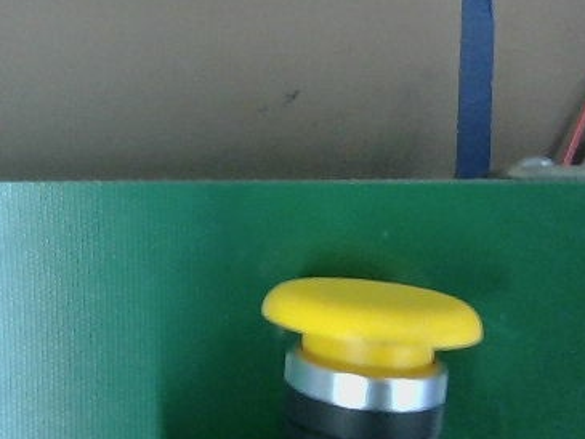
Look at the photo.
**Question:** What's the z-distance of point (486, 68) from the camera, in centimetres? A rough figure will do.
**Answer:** 23

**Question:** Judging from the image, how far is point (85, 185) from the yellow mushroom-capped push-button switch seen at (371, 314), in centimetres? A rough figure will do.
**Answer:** 7

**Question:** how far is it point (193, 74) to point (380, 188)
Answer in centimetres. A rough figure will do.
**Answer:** 9

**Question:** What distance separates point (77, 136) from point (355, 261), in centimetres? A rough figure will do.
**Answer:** 11

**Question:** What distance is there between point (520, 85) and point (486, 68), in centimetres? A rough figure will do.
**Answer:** 1

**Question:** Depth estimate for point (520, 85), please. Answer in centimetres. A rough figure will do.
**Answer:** 23

